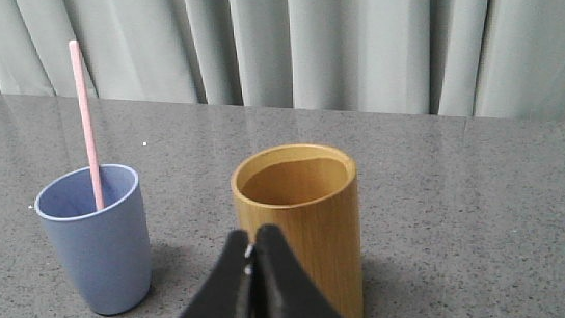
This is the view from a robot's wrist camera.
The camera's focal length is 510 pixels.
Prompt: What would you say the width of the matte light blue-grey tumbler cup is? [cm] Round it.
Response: 7

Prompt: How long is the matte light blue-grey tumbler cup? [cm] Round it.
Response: 12

